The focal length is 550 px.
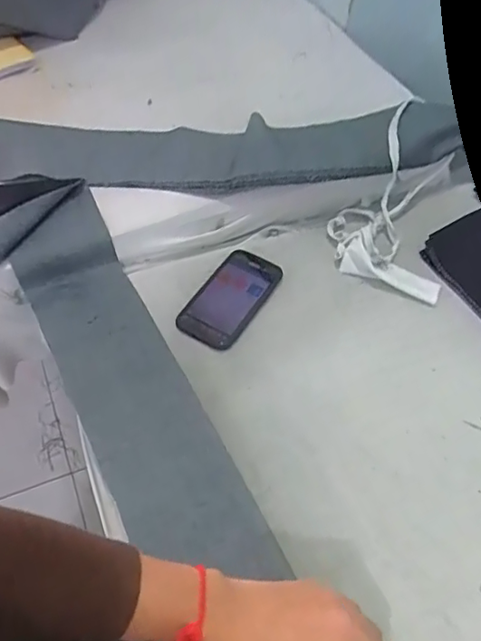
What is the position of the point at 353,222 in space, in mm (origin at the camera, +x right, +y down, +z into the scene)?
(162, -141, 790)

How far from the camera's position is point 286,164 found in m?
0.744

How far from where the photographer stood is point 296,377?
628 millimetres

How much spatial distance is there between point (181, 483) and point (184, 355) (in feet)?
0.509

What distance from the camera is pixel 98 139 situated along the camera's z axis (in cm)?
84.2

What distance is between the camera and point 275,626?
38.4cm

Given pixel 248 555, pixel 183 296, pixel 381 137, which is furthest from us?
pixel 381 137

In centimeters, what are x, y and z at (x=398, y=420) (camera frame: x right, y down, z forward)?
(17.6, 11.2, 60.7)

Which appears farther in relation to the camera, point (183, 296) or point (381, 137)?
point (381, 137)

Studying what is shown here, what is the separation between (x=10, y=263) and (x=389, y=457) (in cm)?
50.4

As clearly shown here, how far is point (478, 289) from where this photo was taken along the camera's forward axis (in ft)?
2.362

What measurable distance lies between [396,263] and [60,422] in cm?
108.2

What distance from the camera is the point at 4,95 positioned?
36.03 inches

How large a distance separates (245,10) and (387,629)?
121.2cm

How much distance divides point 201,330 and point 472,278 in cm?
36.7

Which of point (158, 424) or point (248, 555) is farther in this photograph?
point (158, 424)

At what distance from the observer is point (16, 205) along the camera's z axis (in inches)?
27.35

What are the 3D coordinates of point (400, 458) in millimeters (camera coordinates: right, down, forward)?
(172, 148, 582)

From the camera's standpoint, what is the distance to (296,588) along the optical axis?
0.427m

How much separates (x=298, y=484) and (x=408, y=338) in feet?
0.784

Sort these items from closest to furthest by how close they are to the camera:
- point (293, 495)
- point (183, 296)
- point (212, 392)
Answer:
point (293, 495) → point (212, 392) → point (183, 296)

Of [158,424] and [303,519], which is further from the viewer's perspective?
[158,424]

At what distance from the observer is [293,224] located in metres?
0.821
